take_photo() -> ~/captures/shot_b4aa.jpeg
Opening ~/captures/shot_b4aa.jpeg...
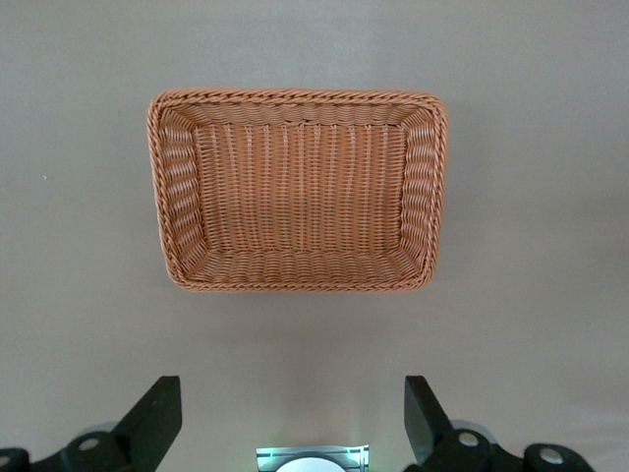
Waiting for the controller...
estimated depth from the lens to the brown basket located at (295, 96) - 42 centimeters
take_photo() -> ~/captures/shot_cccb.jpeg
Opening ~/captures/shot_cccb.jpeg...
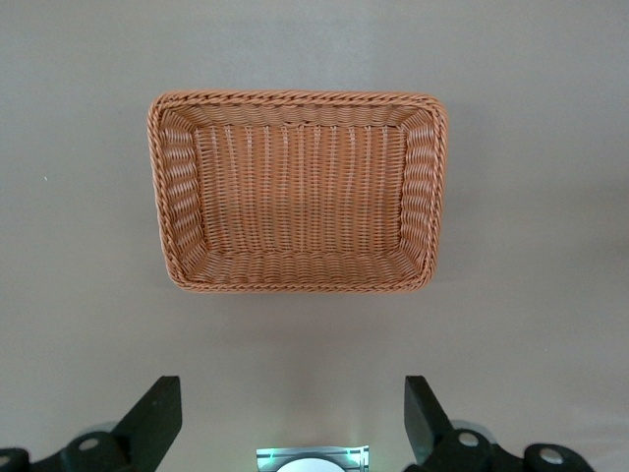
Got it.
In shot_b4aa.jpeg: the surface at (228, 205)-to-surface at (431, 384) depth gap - 10 centimeters
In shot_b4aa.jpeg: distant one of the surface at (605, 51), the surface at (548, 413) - the surface at (548, 413)
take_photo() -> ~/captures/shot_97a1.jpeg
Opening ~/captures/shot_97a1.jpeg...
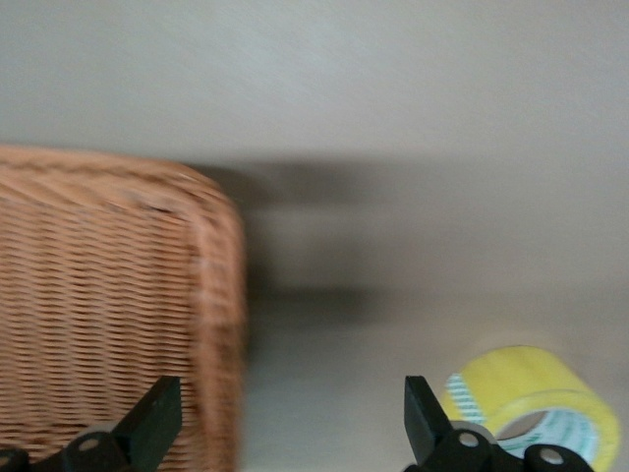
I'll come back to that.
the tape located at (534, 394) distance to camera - 24 centimeters
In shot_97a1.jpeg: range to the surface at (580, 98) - 23 centimeters
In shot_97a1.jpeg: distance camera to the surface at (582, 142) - 24 centimeters
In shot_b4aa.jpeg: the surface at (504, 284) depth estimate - 56 centimeters
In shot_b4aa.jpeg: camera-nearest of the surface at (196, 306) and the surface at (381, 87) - the surface at (381, 87)
